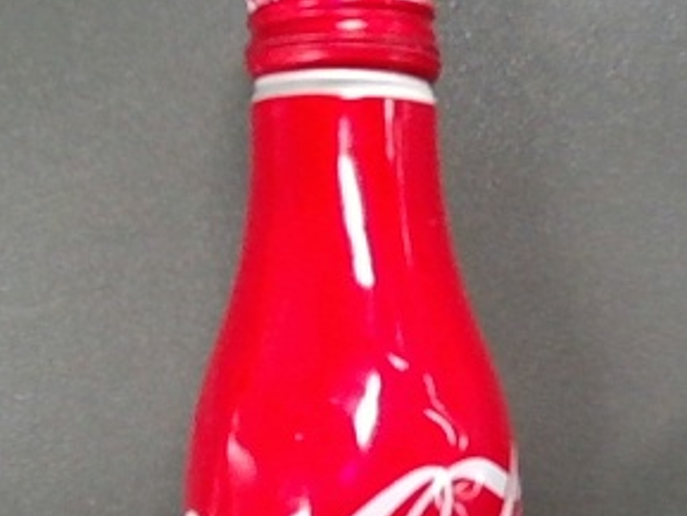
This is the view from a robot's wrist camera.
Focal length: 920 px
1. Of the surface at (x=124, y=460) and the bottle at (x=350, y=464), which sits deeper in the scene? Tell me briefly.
The farther one is the surface at (x=124, y=460).
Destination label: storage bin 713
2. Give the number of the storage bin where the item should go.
Bin 713
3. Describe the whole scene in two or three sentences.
A shiny red bottle with white curving lettering near the bottom of the view is set against a plain dark grey surface. Its neck narrows toward a ridged red top, with a pale silvery ring just below it. The top and the lower part of the bottle are cut off by the edges of the photo.
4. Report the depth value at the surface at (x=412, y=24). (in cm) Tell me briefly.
Somewhere near 13.1 cm.
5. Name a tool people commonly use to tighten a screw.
A screwdriver
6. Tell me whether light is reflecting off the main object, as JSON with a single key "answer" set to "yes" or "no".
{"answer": "yes"}
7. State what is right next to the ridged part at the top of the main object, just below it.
A pale silvery ring
